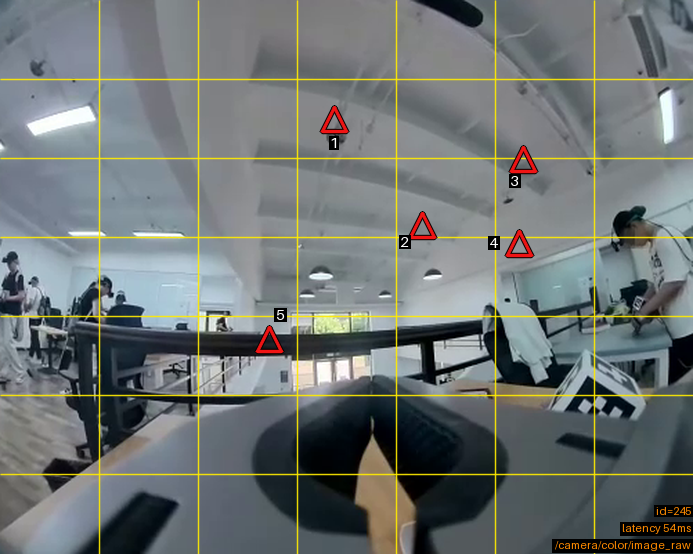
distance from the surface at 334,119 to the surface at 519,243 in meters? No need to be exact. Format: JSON {"answer_m": 4.7}
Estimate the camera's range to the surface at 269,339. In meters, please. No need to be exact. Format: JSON {"answer_m": 0.8}
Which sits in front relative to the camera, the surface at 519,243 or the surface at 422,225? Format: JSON {"answer": "surface at 519,243"}
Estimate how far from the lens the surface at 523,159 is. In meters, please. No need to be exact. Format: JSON {"answer_m": 2.6}
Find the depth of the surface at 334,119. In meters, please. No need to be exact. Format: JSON {"answer_m": 2.4}
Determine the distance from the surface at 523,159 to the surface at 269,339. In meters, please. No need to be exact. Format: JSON {"answer_m": 4.5}
